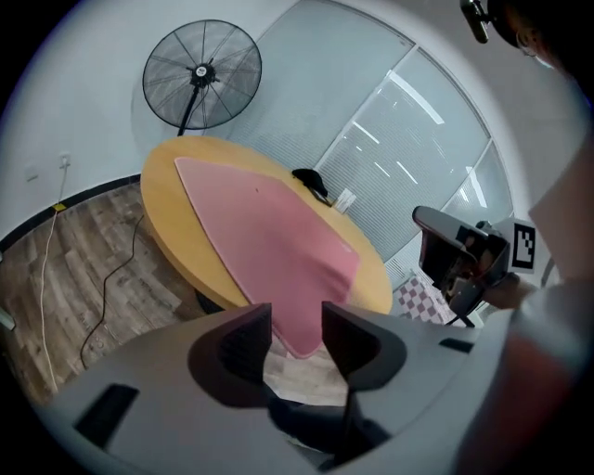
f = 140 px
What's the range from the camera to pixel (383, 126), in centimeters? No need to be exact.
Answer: Approx. 76 centimeters
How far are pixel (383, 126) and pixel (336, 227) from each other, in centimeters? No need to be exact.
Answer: Approx. 93 centimeters
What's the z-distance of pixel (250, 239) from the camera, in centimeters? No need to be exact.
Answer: Approx. 19 centimeters
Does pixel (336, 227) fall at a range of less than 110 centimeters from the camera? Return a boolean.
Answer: True
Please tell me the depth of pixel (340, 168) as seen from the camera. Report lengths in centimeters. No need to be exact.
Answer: Approx. 96 centimeters
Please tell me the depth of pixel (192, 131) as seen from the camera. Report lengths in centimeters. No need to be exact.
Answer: Approx. 87 centimeters
